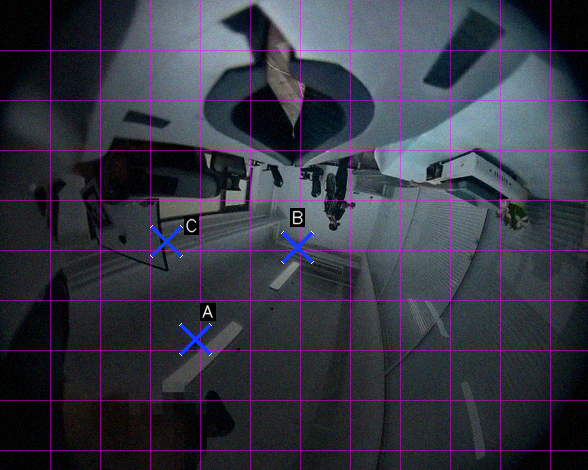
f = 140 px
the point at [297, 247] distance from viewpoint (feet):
14.0
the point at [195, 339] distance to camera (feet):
5.5
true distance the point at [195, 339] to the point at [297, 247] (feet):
11.1
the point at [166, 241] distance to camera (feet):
6.5
